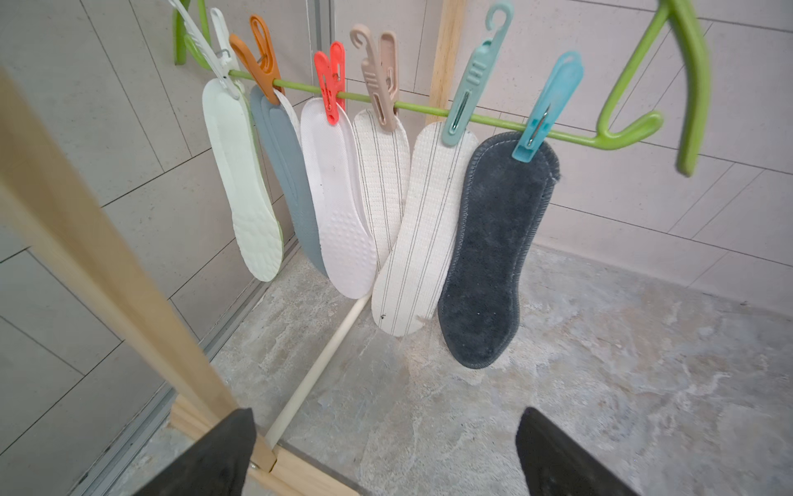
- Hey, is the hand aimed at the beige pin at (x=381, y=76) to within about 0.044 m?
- no
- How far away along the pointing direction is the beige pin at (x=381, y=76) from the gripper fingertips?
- about 0.140 m
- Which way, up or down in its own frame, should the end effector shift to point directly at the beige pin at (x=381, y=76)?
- up
